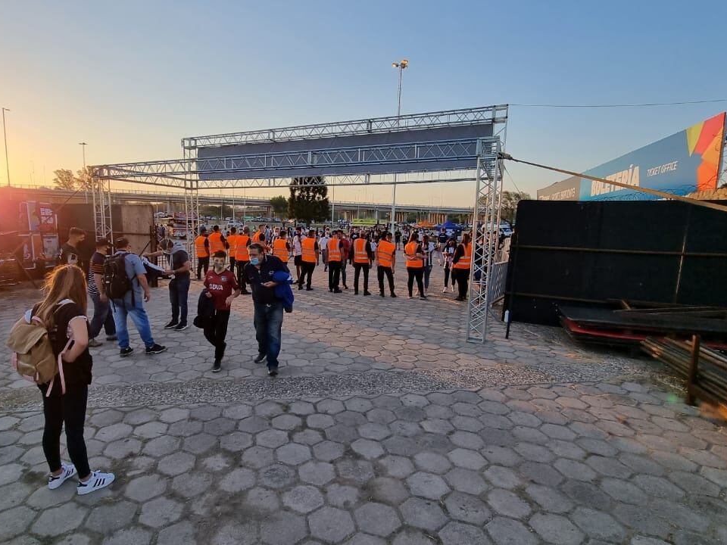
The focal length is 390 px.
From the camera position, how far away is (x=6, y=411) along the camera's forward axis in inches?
141

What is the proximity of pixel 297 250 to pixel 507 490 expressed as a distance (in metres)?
9.25

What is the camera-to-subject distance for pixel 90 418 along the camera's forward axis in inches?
140

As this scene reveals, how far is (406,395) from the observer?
4.58m

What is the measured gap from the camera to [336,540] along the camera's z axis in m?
2.43

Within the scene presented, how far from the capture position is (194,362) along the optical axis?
205 inches

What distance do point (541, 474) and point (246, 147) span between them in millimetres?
15452

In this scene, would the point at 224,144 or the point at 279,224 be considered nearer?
the point at 224,144

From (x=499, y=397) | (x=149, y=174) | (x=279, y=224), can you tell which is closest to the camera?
(x=499, y=397)

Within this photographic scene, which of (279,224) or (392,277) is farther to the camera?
(279,224)

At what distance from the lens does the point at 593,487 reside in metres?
3.21

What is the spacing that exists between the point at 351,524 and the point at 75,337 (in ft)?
7.27

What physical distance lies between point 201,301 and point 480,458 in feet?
11.7

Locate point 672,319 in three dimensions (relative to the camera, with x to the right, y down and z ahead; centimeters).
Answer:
(443, 68, 622)

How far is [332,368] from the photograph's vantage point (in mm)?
5331

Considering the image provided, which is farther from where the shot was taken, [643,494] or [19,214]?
[19,214]

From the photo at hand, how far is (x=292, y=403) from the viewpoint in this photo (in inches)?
166

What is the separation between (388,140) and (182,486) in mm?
13457

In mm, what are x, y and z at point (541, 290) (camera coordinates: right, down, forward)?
(3471, 356, 8197)

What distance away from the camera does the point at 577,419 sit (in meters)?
4.31

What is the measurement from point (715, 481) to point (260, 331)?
4504 millimetres

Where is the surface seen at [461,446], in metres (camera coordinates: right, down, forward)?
(0.86, 1.57, 3.61)

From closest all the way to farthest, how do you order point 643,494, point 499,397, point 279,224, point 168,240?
point 643,494 < point 499,397 < point 168,240 < point 279,224
